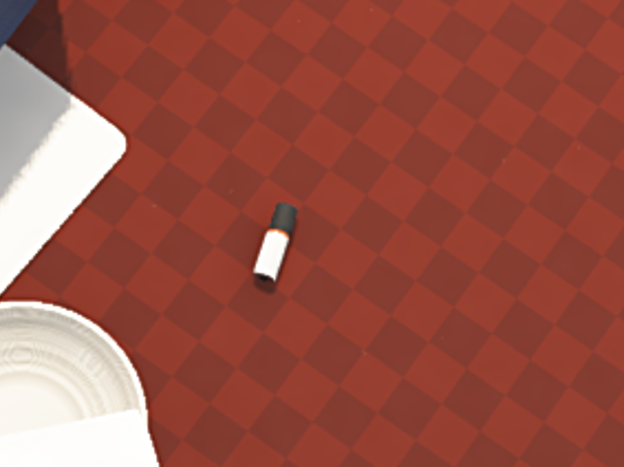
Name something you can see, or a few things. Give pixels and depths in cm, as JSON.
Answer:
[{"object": "battery", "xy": [274, 243], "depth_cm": 130.1}]

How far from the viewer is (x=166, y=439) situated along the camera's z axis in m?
1.262

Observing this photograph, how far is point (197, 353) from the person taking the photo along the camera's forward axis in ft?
4.212

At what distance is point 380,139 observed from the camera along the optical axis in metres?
1.350

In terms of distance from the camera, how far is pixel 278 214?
1309 millimetres
